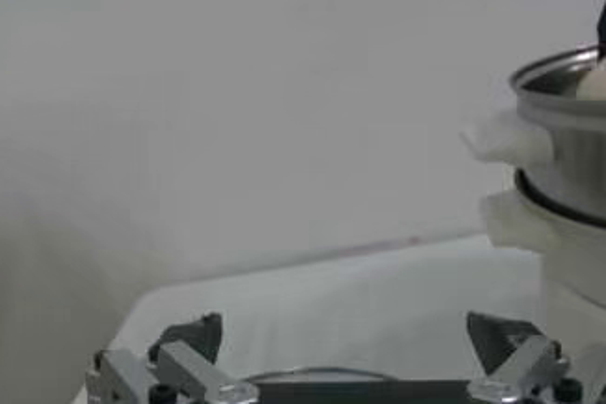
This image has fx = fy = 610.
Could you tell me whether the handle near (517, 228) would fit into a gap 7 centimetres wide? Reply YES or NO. YES
